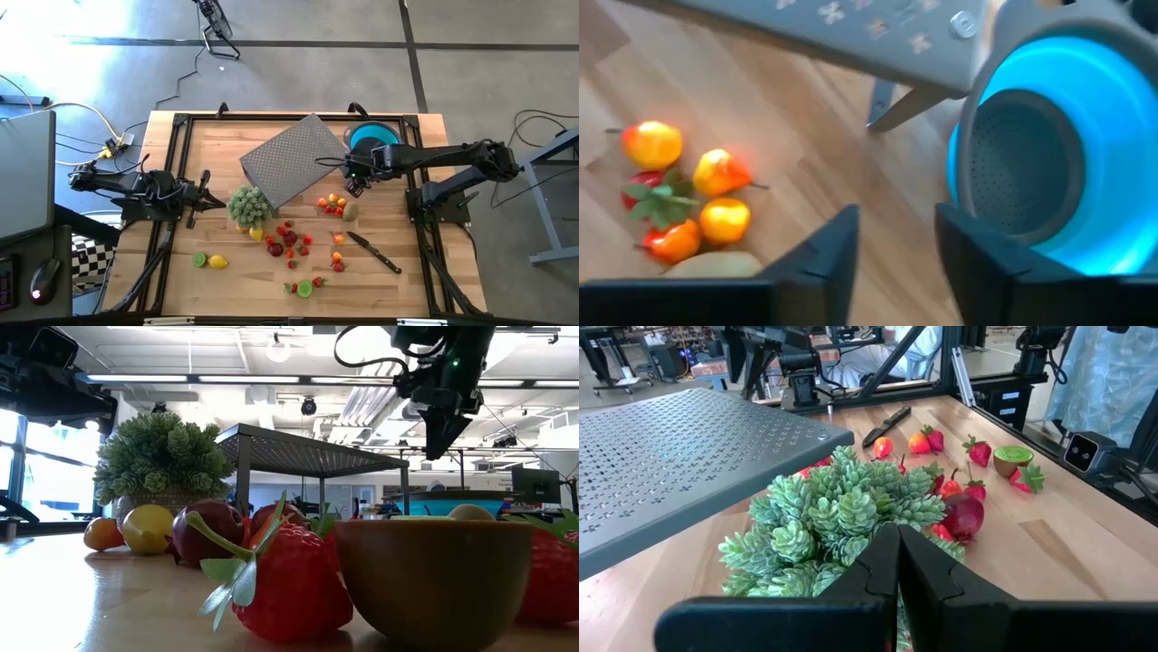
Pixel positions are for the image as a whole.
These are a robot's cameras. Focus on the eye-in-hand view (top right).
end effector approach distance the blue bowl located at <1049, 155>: 6.3 in.
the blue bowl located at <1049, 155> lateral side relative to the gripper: Right.
